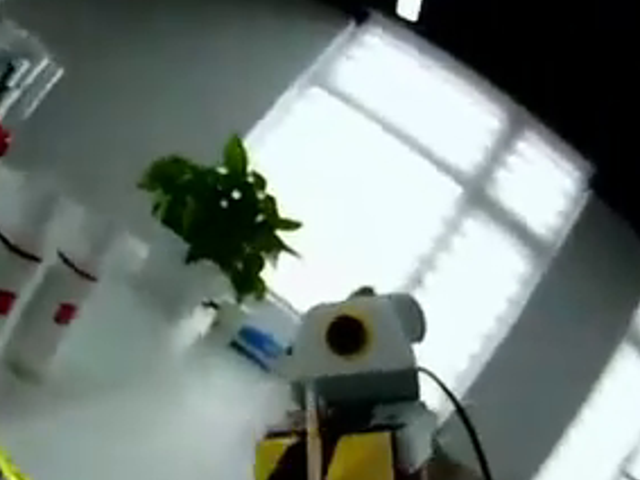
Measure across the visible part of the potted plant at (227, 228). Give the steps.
Actual size: about 31.7 cm
Endpoints: (205, 166), (253, 298)
Size in the image = sqrt((253 - 205)^2 + (298 - 166)^2) = 140 px
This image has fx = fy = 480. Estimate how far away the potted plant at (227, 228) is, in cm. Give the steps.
Depth = focal length * actual size / size in the image = 480 * 31.7 / 140 = 108.7 cm
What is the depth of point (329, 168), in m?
2.560
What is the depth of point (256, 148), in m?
2.563
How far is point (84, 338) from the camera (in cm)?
43.7
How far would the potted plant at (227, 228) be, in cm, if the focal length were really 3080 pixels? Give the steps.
Depth = focal length * actual size / size in the image = 3080 * 31.7 / 140 = 697.4 cm
